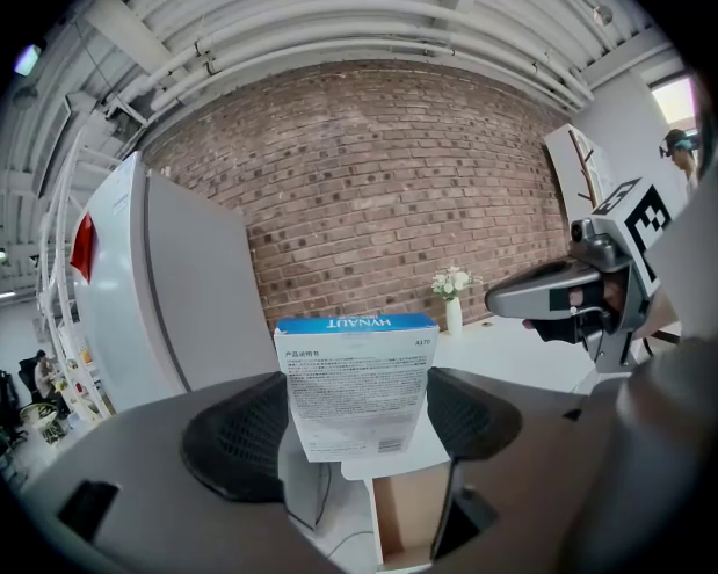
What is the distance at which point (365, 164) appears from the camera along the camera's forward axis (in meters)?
0.759

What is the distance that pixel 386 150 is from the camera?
0.754 metres

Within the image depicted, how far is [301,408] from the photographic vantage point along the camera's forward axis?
8.9 cm

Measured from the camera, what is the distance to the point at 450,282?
0.697 metres

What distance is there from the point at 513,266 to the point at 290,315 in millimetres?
1316

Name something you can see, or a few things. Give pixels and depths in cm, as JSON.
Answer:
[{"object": "blue-and-white box", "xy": [355, 383], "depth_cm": 8.5}]

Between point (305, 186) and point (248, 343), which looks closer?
point (248, 343)

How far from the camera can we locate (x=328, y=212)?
0.781 metres

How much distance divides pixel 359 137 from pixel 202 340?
1.067 metres

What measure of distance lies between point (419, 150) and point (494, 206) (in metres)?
0.541

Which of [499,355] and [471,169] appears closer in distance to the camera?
[499,355]

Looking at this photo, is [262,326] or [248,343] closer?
[248,343]

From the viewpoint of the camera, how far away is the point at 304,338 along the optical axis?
0.251ft

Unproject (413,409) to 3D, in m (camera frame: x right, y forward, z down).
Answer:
(0.035, 0.095, 0.079)

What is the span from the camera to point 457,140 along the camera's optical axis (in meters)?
0.762

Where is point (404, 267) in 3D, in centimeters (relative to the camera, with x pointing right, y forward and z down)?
(21.9, 82.9, -9.6)

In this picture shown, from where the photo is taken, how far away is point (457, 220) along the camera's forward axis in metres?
0.816

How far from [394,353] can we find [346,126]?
1.088 metres
